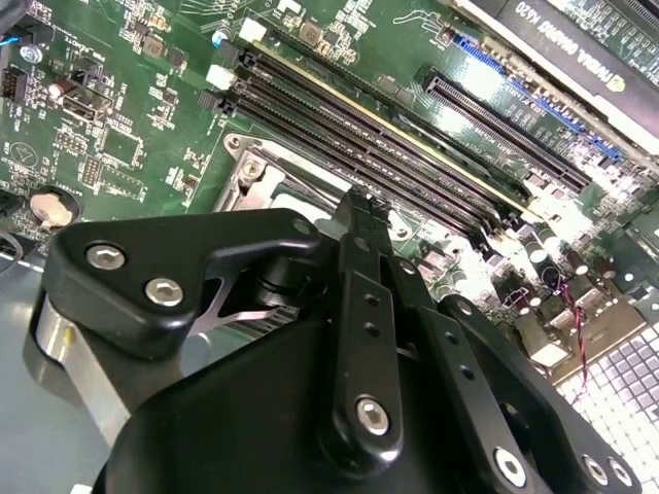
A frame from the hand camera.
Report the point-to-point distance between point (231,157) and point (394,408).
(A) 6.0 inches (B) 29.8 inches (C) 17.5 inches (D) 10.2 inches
A

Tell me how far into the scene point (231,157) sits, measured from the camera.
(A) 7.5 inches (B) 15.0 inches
A

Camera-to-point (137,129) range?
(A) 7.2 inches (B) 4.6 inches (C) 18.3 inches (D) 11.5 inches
A

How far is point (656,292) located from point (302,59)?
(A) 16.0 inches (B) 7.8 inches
B

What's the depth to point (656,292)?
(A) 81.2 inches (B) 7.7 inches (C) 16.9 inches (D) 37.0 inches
B

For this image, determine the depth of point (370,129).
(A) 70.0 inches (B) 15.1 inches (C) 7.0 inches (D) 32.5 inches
C

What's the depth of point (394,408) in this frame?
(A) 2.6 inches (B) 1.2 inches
A

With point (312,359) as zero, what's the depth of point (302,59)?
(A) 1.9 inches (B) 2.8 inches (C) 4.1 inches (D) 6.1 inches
B

